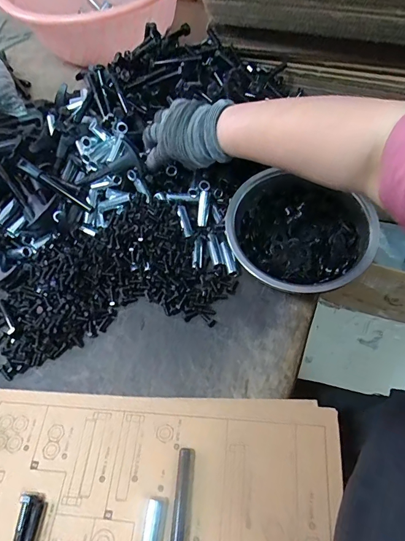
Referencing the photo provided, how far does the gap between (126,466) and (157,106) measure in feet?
1.624

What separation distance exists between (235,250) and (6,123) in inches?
21.27

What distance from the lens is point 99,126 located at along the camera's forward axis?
53.5 centimetres

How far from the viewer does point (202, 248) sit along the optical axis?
1.645 ft

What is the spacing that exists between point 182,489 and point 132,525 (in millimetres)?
53

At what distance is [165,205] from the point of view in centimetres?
51.4

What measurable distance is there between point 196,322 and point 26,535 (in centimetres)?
25.7

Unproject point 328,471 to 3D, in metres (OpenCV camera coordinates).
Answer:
(0.119, 0.189, 0.337)

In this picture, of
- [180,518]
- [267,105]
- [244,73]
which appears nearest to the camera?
[180,518]

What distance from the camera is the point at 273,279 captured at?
15.90 inches

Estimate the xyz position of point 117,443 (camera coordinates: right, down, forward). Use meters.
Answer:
(-0.085, 0.175, 0.373)

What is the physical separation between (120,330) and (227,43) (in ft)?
1.642

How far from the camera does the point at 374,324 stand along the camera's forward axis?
1199 millimetres

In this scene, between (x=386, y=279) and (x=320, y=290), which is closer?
(x=320, y=290)

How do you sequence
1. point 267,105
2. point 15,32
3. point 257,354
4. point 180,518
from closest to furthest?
point 180,518, point 267,105, point 257,354, point 15,32

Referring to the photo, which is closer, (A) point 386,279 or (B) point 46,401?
(B) point 46,401

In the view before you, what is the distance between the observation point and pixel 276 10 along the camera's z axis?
536 millimetres

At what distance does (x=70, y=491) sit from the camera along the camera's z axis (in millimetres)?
355

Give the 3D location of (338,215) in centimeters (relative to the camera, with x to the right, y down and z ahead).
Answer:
(18.0, -7.2, 47.5)

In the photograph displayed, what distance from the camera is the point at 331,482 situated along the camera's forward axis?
0.333 meters

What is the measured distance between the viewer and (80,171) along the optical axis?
1.775ft

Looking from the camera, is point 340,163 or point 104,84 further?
point 104,84

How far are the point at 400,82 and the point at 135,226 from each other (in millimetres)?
474
